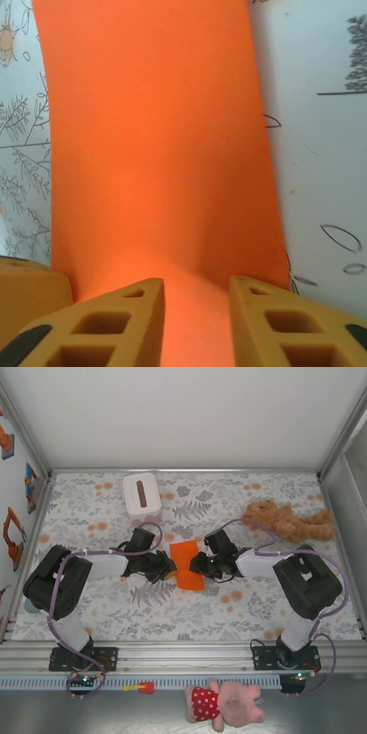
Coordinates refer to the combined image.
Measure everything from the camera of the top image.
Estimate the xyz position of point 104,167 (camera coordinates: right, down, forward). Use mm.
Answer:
(-31, -7, 121)

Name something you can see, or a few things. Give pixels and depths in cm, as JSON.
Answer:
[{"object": "orange paper", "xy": [156, 137], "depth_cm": 10.2}]

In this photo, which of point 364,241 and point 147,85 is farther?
point 147,85

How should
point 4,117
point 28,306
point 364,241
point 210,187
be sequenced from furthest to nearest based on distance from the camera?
point 4,117
point 28,306
point 210,187
point 364,241

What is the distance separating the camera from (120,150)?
0.11 metres

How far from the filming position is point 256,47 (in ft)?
0.25

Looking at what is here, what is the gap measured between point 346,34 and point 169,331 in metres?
0.11

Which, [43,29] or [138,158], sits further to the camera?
[43,29]

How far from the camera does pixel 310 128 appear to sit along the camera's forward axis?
2.81 inches

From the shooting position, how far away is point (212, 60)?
84mm

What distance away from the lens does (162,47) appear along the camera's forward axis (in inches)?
3.68

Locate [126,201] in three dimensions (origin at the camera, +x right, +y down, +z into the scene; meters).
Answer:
(-0.022, 0.007, 0.116)

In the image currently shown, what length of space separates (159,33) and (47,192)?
102 millimetres

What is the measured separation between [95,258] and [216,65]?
9.7cm

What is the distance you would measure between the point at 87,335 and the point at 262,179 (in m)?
0.06

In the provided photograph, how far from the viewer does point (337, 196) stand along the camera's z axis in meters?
0.07

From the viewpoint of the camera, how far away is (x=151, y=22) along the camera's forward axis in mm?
94

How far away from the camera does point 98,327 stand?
2.92 inches
